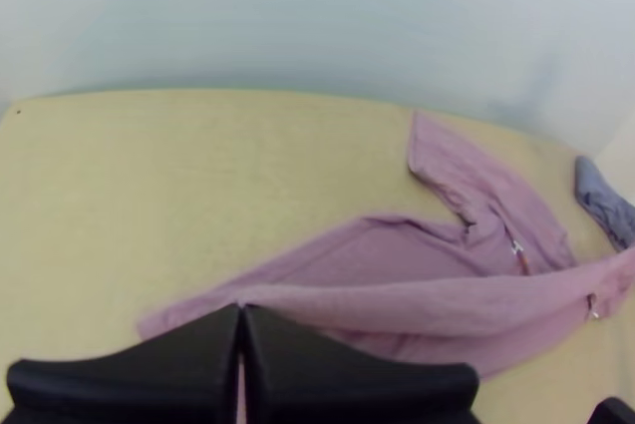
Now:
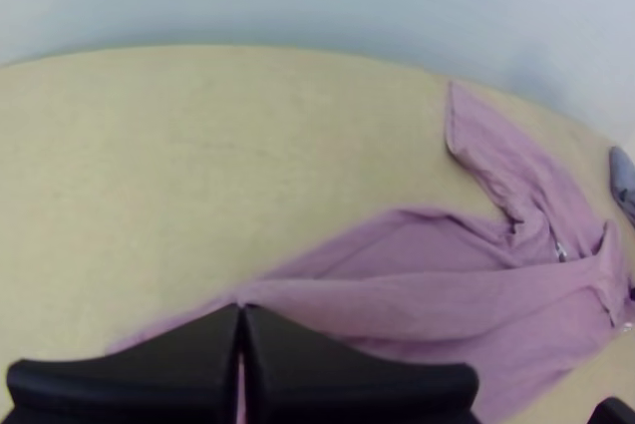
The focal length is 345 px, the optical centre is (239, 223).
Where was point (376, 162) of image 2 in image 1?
[347, 180]
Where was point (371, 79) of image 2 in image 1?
[344, 113]
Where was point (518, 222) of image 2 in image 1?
[472, 224]
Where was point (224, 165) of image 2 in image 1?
[226, 185]
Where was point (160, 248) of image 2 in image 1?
[178, 248]
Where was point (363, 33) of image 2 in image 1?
[338, 74]
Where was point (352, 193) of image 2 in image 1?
[327, 205]
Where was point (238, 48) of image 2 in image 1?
[234, 90]
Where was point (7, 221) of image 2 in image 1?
[46, 228]
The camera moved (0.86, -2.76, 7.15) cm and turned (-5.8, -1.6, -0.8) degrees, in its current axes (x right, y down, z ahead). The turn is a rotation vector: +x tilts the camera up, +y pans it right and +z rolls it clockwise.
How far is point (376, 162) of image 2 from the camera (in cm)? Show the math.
In image 1: (347, 180)
Lens distortion: too large to triangulate
Depth ≈ 28.4 cm
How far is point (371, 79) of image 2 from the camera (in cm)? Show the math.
In image 1: (344, 113)
Lens distortion: too large to triangulate
Depth ≈ 33.4 cm
